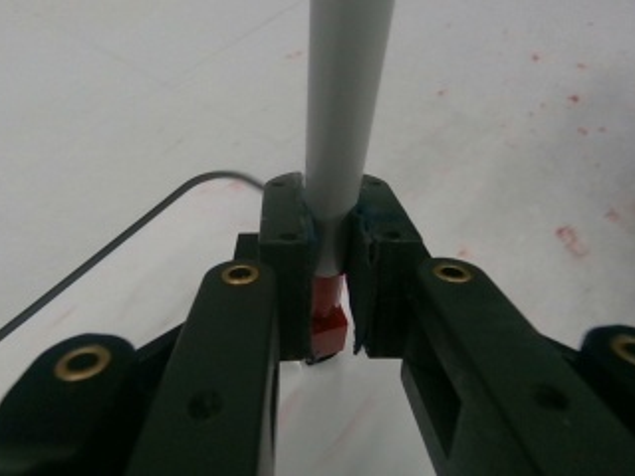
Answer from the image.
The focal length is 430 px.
How much distance separates the camera from the marker seen at x=342, y=119? Maybe 0.083 m.
How much distance separates the camera from the surface at x=344, y=256? Maybe 0.110 m.
How much distance separates the camera from the surface at x=411, y=272? Maybe 0.085 m.
How much distance separates the camera from the surface at x=223, y=300? Maybe 0.069 m.
